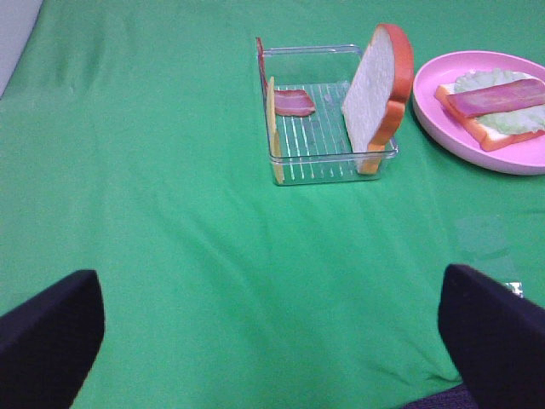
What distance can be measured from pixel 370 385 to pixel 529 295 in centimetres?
17.3

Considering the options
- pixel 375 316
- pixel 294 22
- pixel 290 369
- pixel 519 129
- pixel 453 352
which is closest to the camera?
pixel 453 352

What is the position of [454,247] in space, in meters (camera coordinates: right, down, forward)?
(0.180, 0.061, 0.415)

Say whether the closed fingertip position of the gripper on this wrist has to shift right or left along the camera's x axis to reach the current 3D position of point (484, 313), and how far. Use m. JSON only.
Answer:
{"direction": "right", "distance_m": 0.050}

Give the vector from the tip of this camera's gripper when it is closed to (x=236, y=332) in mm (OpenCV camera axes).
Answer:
(-29, 93, 238)

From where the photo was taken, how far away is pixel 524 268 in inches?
15.82

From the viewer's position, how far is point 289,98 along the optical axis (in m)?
0.548

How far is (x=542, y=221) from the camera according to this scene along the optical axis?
1.430 feet

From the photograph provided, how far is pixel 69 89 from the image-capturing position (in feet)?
1.817

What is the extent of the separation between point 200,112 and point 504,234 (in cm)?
37.0

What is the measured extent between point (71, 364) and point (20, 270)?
0.344 metres

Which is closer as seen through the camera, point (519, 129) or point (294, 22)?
point (519, 129)

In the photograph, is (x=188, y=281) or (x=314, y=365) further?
(x=188, y=281)

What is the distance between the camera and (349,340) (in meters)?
0.357

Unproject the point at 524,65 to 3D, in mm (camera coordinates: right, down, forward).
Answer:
(334, -158, 557)

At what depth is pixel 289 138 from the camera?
505 millimetres

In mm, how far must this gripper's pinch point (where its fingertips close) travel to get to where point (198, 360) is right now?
257

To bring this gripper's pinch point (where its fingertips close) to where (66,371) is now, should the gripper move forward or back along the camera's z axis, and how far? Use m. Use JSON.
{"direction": "back", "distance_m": 0.020}

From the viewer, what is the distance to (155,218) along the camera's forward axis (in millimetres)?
430

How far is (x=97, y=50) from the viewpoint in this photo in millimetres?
609

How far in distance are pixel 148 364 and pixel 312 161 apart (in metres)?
0.239

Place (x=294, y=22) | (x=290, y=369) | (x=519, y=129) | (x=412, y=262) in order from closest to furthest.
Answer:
(x=290, y=369) → (x=412, y=262) → (x=519, y=129) → (x=294, y=22)

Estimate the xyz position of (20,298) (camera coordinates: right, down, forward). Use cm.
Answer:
(-22.1, 10.0, 37.5)

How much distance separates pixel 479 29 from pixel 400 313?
19.80 inches

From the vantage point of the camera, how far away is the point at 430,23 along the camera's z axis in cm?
67.0

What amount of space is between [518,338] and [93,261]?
382mm

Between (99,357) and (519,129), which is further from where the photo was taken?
(519,129)
